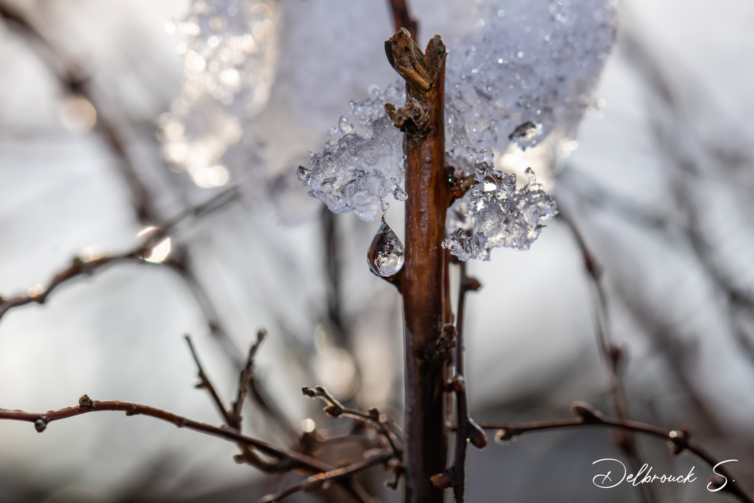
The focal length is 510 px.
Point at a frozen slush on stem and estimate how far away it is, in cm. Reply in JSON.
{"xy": [501, 215], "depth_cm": 5.3}
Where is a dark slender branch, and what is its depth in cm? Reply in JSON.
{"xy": [245, 381], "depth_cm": 7.1}
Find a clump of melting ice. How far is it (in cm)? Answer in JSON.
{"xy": [359, 159], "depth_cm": 5.4}
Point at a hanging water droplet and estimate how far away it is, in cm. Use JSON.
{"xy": [385, 252], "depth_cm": 5.1}
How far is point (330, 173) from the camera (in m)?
0.053
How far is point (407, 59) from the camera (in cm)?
4.5
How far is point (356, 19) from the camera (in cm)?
9.4
